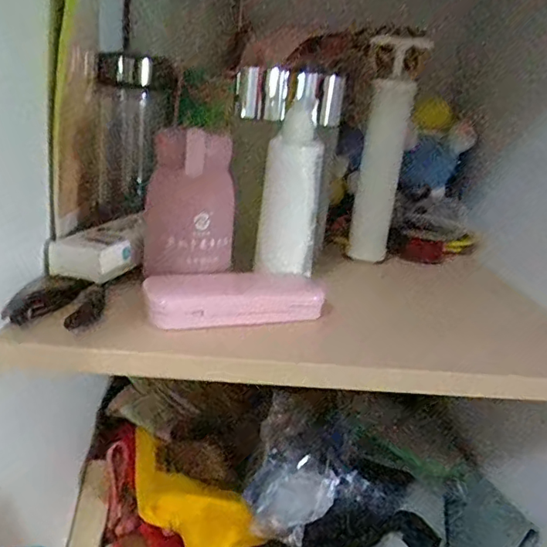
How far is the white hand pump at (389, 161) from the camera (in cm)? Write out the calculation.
Edges: (402, 36), (376, 262)
True size ≈ 24.4 cm
Size in pixels = √((402 − 376)² + (262 − 36)²) = 227 px
Focal length ≈ 540 px
Distance from the camera = focal length × true size ÷ size in pixels = 540 × 24.4 ÷ 227 = 58.0 cm
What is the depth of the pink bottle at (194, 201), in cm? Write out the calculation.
Edges: (191, 127), (187, 274)
True size ≈ 12.0 cm
Size in pixels = √((191 − 187)² + (274 − 127)²) = 147 px
Distance from the camera = focal length × true size ÷ size in pixels = 540 × 12.0 ÷ 147 = 44.1 cm
